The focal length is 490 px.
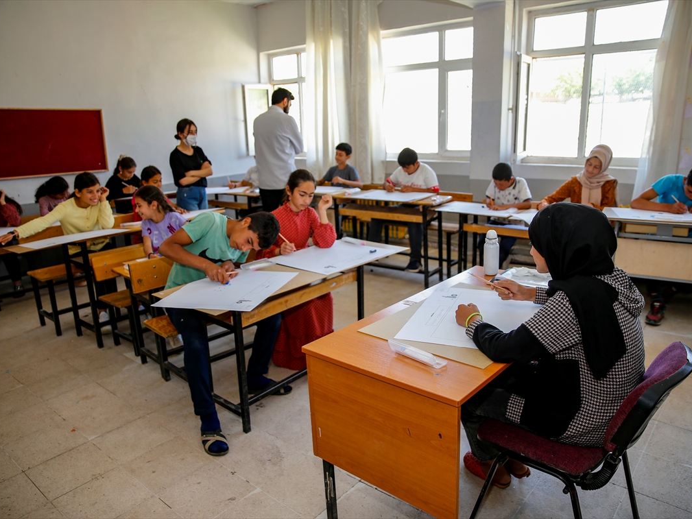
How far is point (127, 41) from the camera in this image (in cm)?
588

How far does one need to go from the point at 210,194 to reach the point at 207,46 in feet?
6.72

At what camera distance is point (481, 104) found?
17.2 ft

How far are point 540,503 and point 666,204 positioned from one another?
2705mm

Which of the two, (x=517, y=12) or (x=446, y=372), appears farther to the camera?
(x=517, y=12)

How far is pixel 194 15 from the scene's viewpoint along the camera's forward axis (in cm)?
654

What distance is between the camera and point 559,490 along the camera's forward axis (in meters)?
1.84

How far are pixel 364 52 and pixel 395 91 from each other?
651 mm

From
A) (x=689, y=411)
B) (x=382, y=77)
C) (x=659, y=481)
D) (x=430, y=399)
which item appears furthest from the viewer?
(x=382, y=77)

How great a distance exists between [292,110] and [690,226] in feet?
18.8

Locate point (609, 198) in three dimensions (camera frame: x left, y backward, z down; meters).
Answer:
(-2.10, -3.87, -0.49)

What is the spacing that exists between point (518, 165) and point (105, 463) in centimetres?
476

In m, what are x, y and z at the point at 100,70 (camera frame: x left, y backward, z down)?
(2.84, -5.65, -2.19)

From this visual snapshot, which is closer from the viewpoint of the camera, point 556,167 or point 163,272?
point 163,272

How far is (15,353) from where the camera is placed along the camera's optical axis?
10.8ft

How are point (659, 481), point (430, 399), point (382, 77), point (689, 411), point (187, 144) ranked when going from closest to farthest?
point (430, 399), point (659, 481), point (689, 411), point (187, 144), point (382, 77)

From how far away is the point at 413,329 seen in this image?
1.55m

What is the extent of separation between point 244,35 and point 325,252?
5743 mm

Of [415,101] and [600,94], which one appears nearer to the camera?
[600,94]

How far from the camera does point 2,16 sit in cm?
482

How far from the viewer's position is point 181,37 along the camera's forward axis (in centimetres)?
642

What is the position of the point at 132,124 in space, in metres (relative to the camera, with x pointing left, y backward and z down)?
(2.62, -6.00, -1.65)

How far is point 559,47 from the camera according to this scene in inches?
200
